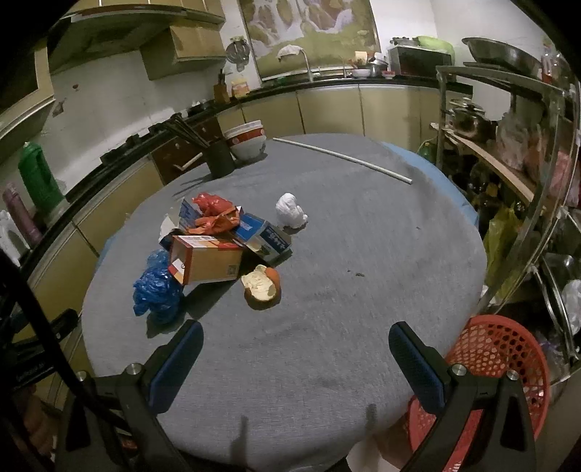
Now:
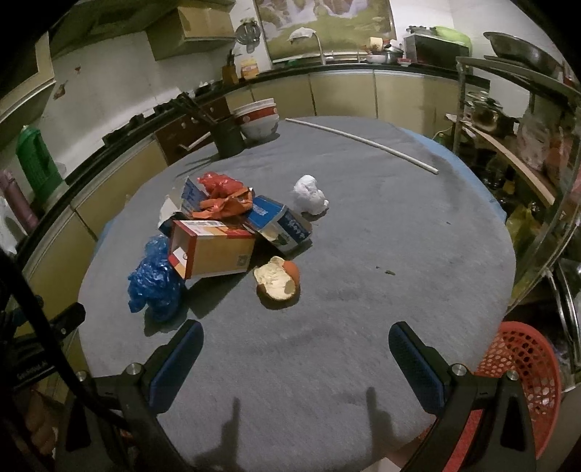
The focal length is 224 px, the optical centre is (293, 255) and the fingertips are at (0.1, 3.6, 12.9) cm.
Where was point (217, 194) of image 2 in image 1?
[209, 212]
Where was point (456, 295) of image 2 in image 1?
[423, 292]
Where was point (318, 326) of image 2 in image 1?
[297, 322]
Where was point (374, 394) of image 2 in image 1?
[348, 379]
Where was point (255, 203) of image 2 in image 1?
[242, 220]
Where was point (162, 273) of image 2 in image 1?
[163, 281]
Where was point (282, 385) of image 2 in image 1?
[267, 373]
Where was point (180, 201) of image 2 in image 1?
[178, 219]
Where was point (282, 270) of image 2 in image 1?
[265, 276]
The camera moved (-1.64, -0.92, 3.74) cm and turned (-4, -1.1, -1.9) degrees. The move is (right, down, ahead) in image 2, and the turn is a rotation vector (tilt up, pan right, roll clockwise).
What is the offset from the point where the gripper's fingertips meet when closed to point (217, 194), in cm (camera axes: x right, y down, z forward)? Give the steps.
In image 1: (209, 212)
Lens distortion: small
Without the rotation = (209, 212) rotated by (4, 1.1, 1.9) degrees = (214, 193)
Parallax in x = 214 - 217 = -3 px, too small to triangulate
Depth ≈ 28.7 cm
Right of the camera ≈ -10.5 cm
Down from the camera ≈ -8.5 cm
Offset = (right, down, depth) - fingertips = (-10.5, -8.5, 28.7) - (0.1, 3.6, 12.9) = (-10.6, -12.1, 15.8) cm
If I closed now, would that point be between the fingertips? no
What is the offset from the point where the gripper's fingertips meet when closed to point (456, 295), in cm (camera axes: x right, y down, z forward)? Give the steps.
In image 1: (423, 292)
Lens distortion: too large to triangulate
Depth ≈ 17.8 cm
Right of the camera ≈ 16.3 cm
Down from the camera ≈ 4.0 cm
Offset = (right, down, depth) - fingertips = (16.3, 4.0, 17.8) - (0.1, 3.6, 12.9) = (16.2, 0.4, 4.9) cm
If I closed now, would that point be between the fingertips? no
